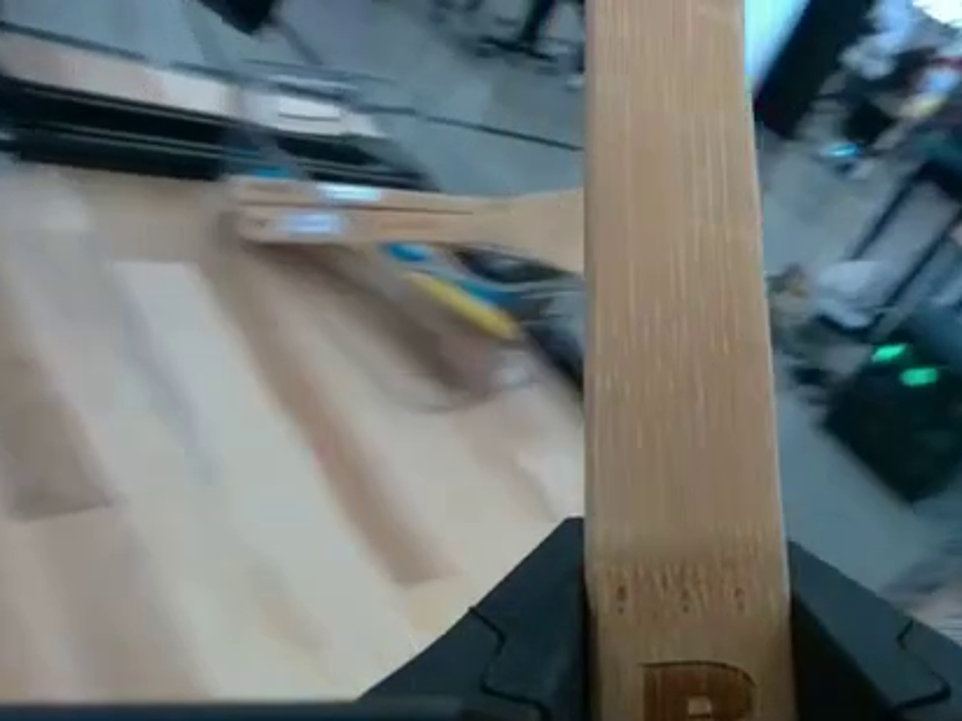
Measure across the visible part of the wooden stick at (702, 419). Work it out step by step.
True size ≈ 2.1 cm
Edge pixels: (586, 421), (773, 418)
Size in pixels = sqrt((773 - 586)^2 + (421 - 418)^2) = 187 px
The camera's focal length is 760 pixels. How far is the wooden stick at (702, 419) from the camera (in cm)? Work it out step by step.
Distance from the camera = focal length * true size / size in pixels = 760 * 2.1 / 187 = 8.5 cm
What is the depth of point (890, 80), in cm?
398.8
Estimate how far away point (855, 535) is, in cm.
244.5
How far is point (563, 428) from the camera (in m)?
0.54
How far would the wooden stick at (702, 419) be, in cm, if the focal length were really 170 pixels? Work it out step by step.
Distance from the camera = focal length * true size / size in pixels = 170 * 2.1 / 187 = 1.9 cm
